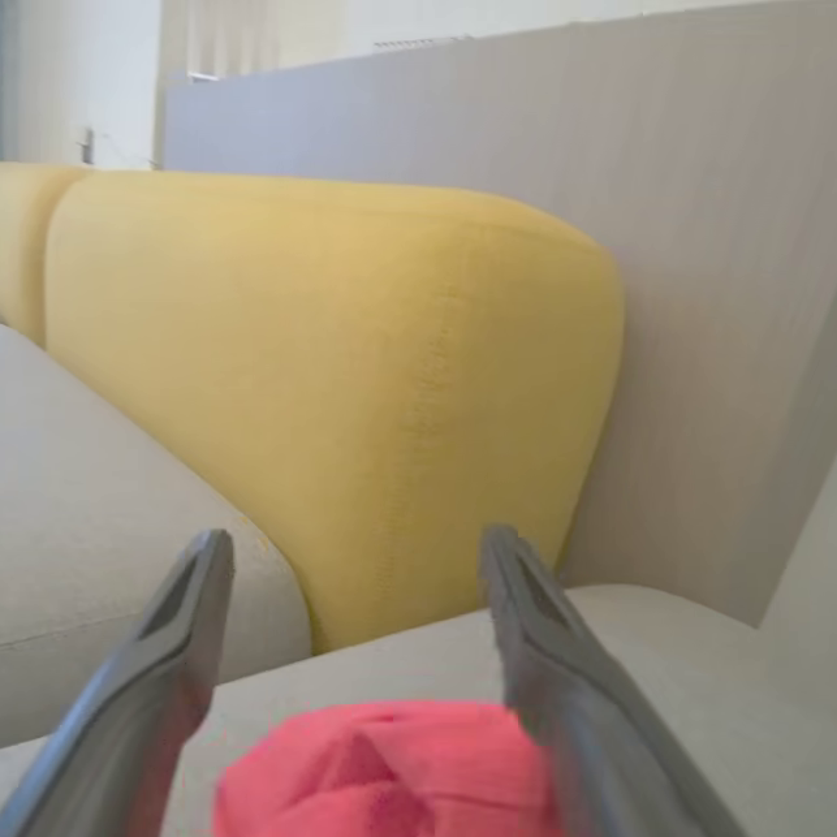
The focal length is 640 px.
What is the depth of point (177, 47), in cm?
148.3
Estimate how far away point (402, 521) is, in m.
0.573
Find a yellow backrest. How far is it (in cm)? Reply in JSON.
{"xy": [348, 336], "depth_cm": 56.8}
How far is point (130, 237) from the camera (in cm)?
94.9
